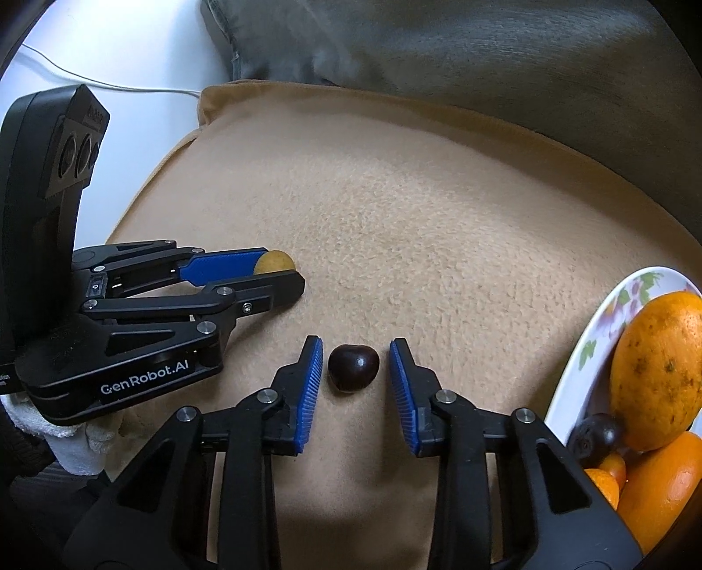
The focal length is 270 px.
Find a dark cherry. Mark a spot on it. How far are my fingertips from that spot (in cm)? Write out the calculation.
Where the fingertips would meet: pixel (354, 351), depth: about 12.9 cm
Dark cherry: pixel (354, 365), depth: about 11.3 cm
Ahead = object depth - fingertip depth = 11.3 - 12.9 = -1.6 cm
Right of the fingertips: about 0.0 cm
Down from the fingertips: about 0.1 cm
Distance = sqrt(ahead^2 + right^2 + down^2) = sqrt((-1.6)^2 + 0.0^2 + 0.1^2) = 1.6 cm
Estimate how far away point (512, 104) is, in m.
0.122
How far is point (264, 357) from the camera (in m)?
0.142
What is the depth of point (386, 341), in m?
0.130
